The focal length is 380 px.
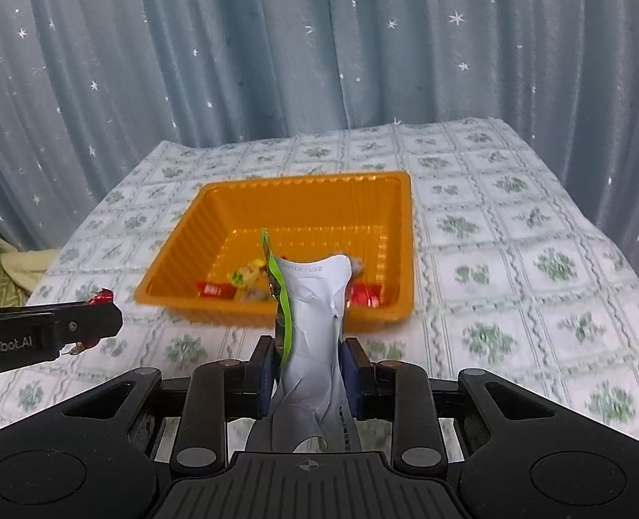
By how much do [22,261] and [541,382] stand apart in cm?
134.4

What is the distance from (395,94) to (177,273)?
60.3 cm

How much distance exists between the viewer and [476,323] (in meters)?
0.35

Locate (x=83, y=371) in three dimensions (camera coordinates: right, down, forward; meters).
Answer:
(-0.269, 0.131, 0.368)

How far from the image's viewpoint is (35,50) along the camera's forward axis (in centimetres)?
64.5

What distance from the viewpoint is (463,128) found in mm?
685

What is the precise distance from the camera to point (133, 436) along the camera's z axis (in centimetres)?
6.2

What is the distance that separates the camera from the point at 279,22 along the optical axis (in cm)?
63.4

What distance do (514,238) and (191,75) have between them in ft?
2.36

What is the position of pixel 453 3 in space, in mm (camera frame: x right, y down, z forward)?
(262, -490, 588)

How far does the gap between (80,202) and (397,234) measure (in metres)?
0.96

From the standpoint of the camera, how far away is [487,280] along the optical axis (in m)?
0.38

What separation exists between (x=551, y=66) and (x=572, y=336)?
697 mm

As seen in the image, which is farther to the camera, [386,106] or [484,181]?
[386,106]

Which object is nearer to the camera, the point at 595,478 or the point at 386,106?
the point at 595,478

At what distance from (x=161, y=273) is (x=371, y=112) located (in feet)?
1.89

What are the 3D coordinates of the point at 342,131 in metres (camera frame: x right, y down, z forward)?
(0.049, -0.261, 0.755)

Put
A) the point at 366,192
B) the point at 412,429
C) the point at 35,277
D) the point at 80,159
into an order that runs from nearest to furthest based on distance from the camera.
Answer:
1. the point at 412,429
2. the point at 366,192
3. the point at 80,159
4. the point at 35,277

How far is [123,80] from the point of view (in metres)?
0.74

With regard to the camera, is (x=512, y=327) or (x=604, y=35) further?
(x=604, y=35)

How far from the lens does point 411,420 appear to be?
0.229 feet

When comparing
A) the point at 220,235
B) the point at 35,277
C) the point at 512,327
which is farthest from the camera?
the point at 35,277

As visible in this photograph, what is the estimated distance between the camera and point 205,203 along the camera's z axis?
1.592ft
